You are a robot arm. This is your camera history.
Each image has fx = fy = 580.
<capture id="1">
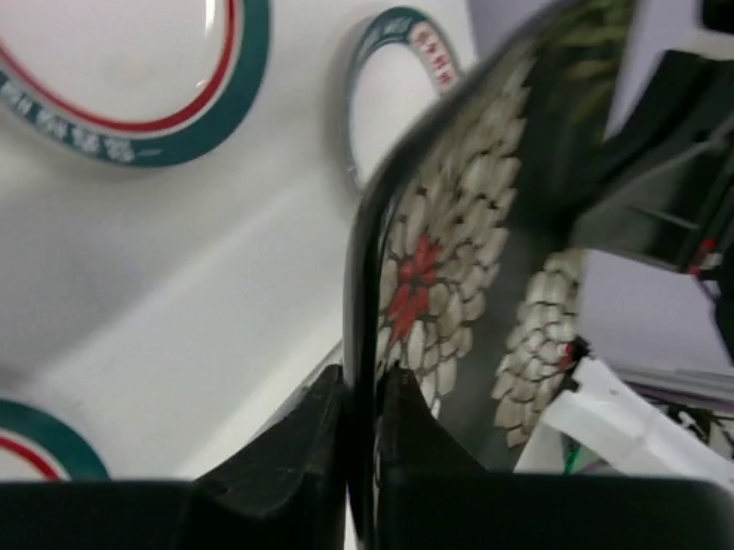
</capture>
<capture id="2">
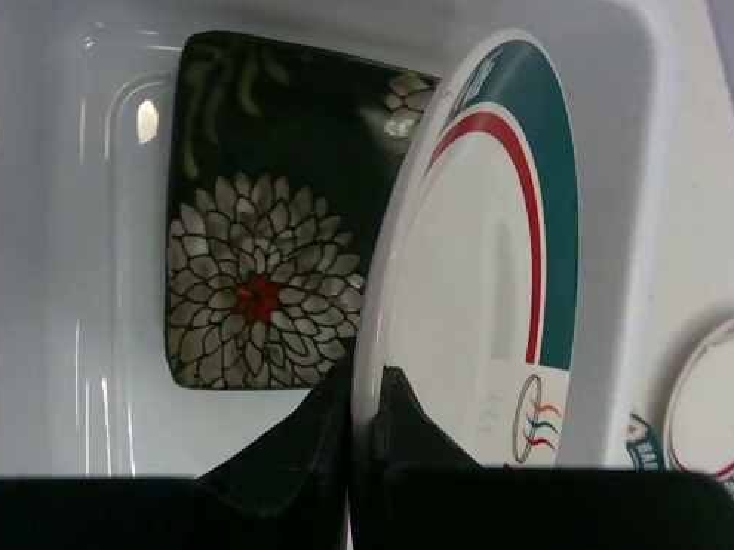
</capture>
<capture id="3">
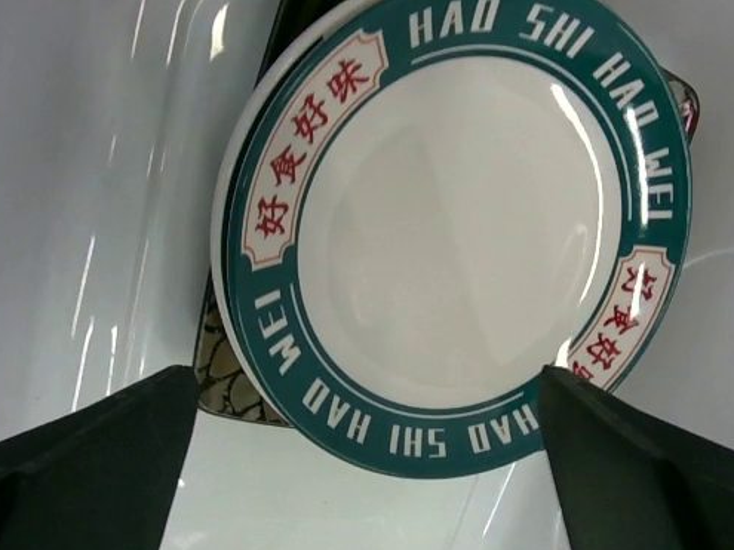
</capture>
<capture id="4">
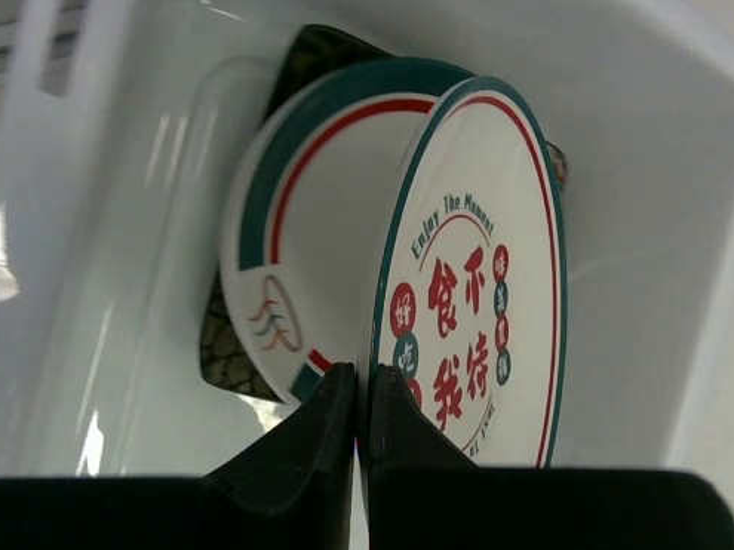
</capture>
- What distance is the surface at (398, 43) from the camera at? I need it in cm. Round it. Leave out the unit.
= 32
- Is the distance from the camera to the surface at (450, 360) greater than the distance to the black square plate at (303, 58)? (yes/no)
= no
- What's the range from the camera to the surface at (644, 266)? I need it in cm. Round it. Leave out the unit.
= 32
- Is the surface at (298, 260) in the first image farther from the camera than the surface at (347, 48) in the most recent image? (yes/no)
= yes
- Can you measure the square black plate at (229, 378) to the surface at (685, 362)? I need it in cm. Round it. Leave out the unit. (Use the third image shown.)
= 21
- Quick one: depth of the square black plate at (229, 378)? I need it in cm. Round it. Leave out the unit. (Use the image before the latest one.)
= 23
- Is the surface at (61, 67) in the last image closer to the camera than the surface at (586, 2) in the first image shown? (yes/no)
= yes
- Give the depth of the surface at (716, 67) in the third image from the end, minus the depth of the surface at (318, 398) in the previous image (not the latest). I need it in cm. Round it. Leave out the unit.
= 28
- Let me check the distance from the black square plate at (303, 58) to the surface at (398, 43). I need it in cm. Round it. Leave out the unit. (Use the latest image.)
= 6
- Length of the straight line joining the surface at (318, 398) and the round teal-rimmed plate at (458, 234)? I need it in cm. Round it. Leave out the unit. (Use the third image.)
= 8
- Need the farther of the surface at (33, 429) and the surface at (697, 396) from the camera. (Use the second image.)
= surface at (697, 396)
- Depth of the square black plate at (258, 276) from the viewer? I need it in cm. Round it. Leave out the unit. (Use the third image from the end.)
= 32
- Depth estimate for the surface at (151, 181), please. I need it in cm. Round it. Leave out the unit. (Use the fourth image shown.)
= 30
